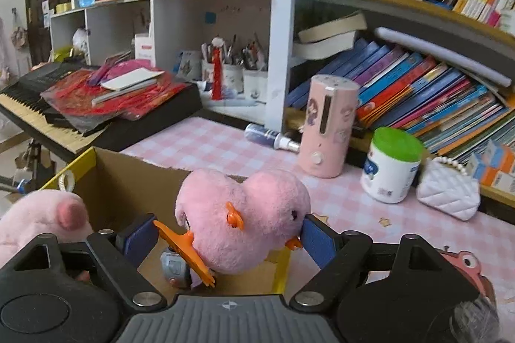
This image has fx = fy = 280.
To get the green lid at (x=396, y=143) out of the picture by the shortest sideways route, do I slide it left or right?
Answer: right
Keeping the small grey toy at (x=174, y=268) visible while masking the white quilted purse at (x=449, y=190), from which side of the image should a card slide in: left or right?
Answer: right
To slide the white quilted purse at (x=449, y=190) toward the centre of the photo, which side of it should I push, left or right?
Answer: right
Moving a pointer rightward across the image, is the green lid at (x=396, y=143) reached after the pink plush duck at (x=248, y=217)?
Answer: yes
